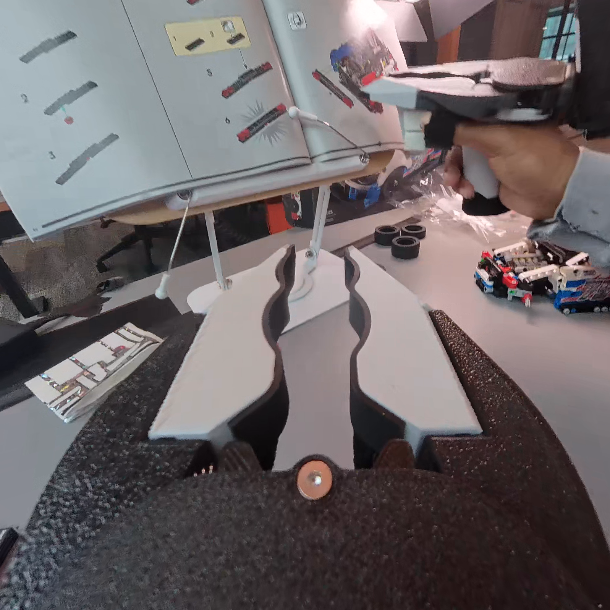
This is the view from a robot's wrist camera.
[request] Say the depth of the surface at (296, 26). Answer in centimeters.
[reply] 27.6cm.
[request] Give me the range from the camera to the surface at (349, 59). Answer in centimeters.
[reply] 30.1cm.
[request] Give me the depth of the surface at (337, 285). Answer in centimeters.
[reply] 41.6cm.
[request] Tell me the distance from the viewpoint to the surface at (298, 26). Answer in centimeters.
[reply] 27.6cm.
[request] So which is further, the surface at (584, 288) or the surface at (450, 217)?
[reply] The surface at (450, 217).
